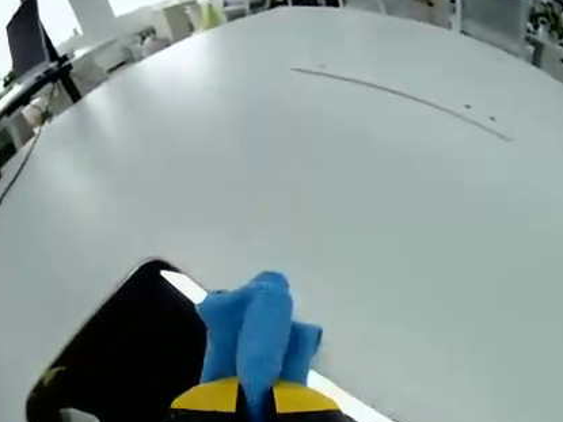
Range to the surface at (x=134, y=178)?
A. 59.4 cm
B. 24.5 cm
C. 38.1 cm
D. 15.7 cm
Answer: B
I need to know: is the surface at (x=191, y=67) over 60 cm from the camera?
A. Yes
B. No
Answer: B
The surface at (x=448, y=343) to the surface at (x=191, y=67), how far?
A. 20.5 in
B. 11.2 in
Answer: A
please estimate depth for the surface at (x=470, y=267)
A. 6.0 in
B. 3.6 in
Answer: A
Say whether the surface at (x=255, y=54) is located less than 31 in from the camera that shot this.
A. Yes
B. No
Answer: A
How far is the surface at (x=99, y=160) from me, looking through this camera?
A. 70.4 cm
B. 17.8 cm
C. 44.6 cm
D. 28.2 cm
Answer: D
